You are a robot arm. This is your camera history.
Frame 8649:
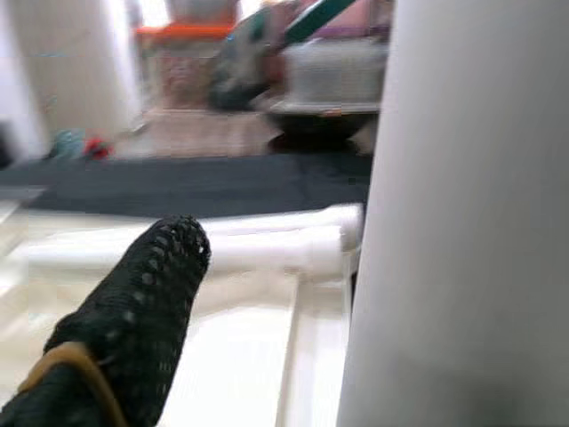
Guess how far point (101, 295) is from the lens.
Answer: 65 mm
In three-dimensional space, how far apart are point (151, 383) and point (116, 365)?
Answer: 8 mm
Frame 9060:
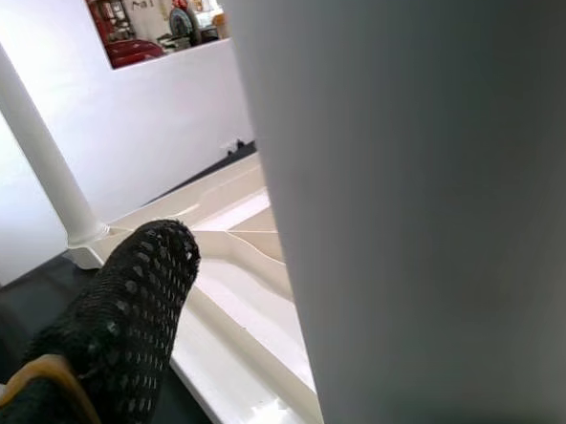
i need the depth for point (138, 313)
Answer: 68 mm
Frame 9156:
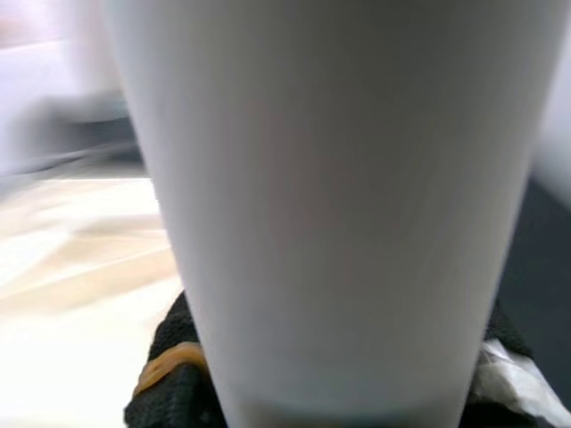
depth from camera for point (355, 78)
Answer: 39 mm
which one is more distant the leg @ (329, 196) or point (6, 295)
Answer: point (6, 295)
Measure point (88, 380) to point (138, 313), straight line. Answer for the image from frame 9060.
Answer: 13 mm
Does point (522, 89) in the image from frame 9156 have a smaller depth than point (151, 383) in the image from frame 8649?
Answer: yes
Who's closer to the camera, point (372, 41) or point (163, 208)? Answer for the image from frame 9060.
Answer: point (372, 41)
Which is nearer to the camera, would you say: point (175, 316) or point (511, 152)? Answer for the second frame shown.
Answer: point (511, 152)
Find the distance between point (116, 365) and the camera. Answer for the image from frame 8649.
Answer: 60 mm
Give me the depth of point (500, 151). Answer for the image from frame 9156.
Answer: 46 mm
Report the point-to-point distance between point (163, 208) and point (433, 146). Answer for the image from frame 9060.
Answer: 408 mm
